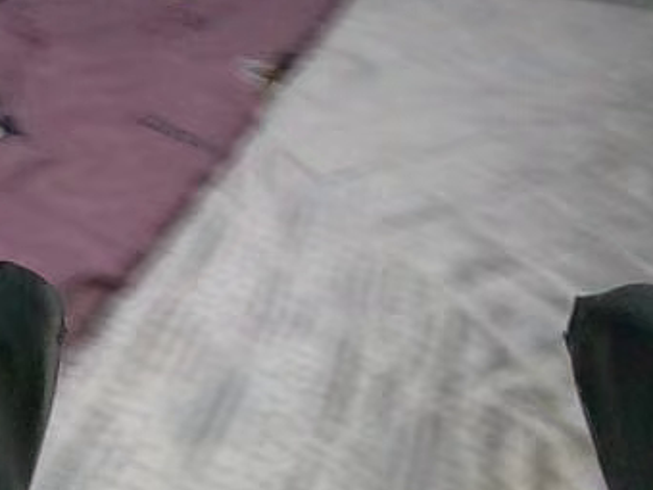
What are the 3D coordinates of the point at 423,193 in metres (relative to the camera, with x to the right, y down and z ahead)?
(0.100, -0.053, 0.830)

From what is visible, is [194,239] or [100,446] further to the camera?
[194,239]

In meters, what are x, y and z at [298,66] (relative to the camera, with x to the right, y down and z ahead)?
(-0.037, -0.231, 1.030)

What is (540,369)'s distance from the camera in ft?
2.119

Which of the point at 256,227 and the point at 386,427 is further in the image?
the point at 256,227

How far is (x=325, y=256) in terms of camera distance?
732 mm

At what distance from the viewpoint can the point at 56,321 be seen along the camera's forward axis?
3.80 inches

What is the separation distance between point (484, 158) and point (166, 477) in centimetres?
53.3

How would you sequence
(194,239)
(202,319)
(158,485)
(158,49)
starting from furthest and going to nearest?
(158,49)
(194,239)
(202,319)
(158,485)

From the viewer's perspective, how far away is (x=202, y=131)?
0.845 metres

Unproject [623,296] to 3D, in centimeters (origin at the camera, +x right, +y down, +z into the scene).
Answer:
(3.6, 0.6, 9.8)

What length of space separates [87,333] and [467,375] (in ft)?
1.007

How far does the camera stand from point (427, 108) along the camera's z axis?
0.973 meters

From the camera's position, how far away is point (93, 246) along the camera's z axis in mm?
673

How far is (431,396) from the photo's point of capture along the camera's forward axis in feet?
1.995

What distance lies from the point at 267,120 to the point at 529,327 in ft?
1.307

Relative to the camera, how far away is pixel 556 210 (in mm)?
828

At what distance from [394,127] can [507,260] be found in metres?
0.250

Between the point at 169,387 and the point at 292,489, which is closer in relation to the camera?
the point at 292,489

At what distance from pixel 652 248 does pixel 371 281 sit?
290mm

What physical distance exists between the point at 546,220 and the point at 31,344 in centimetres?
77.2

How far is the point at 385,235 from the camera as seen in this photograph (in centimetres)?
76.6

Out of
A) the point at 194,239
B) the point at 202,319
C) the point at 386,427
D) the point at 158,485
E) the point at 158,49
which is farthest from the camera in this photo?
the point at 158,49
